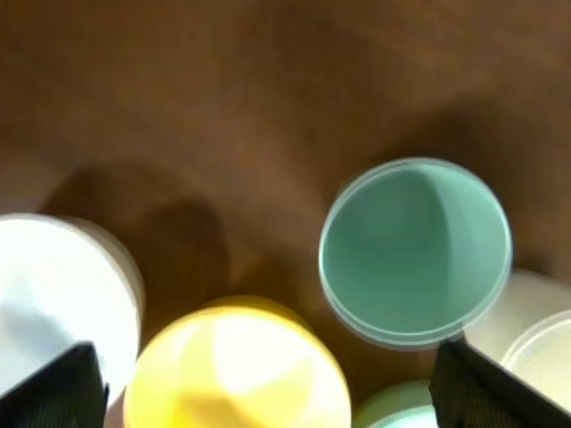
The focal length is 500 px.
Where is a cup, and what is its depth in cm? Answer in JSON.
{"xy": [416, 243], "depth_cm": 28.2}
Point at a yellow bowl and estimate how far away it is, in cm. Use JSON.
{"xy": [235, 392], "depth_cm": 31.2}
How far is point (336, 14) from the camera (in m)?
0.28
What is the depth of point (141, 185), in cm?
30.0
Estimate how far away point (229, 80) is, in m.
0.29
